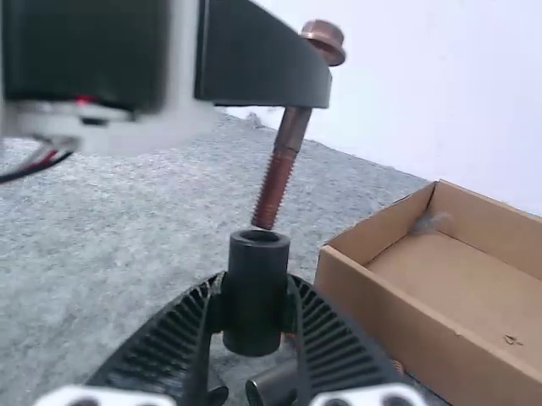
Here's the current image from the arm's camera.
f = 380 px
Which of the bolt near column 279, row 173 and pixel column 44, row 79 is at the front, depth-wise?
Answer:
The nearer one is pixel column 44, row 79.
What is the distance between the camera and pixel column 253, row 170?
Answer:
The camera is 36.6 cm from pixel column 253, row 170.
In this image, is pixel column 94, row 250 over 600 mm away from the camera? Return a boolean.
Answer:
false
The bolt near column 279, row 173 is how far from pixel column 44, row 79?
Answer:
Approximately 7.7 cm.
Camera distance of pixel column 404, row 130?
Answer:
Around 40.5 cm.
